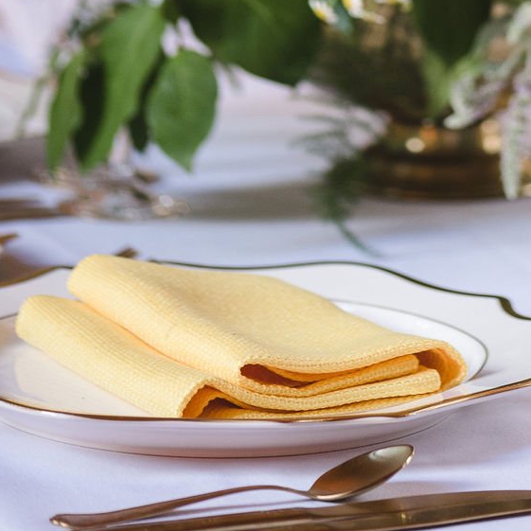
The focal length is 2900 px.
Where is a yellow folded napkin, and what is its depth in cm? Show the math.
Position in the image: (226, 344)
Opposite edges: (17, 317), (462, 379)
Size in the image = sqrt((462 - 17)^2 + (379 - 317)^2) = 449 px
Actual size: about 17.6 cm
Depth = focal length * actual size / size in the image = 2900 * 17.6 / 449 = 113.7 cm
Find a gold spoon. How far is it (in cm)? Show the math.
Position in the image: (321, 488)
Opposite edges: (51, 521), (408, 463)
Size in the image = sqrt((408 - 51)^2 + (521 - 463)^2) = 362 px
Actual size: about 13.3 cm
Depth = focal length * actual size / size in the image = 2900 * 13.3 / 362 = 106.5 cm
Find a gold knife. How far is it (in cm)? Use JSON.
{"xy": [288, 515], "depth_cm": 103.4}
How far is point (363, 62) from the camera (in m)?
1.428
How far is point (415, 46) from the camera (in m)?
1.413
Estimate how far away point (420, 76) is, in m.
1.422
